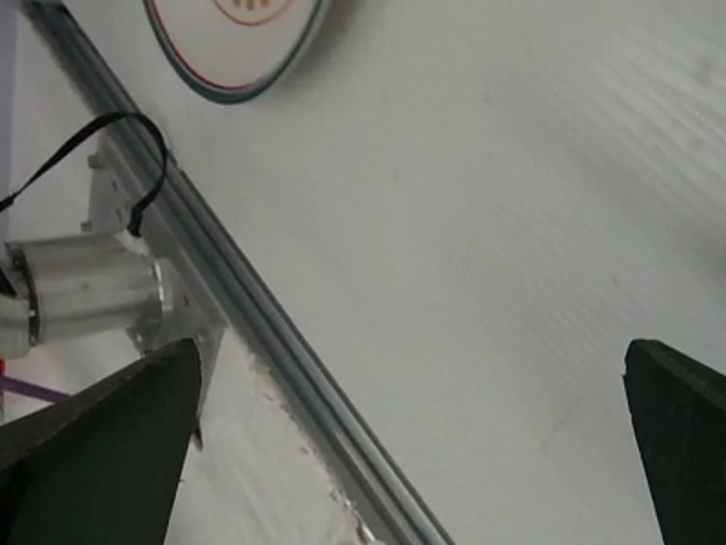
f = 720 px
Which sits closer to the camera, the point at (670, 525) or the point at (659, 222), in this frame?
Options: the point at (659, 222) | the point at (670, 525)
the point at (670, 525)
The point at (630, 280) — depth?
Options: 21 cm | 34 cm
21 cm
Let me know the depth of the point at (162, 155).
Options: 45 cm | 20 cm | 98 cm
45 cm
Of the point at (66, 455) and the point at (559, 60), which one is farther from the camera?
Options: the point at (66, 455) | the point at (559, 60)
the point at (559, 60)
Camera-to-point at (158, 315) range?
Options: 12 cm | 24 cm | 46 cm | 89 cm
46 cm
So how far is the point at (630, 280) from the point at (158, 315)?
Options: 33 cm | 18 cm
33 cm
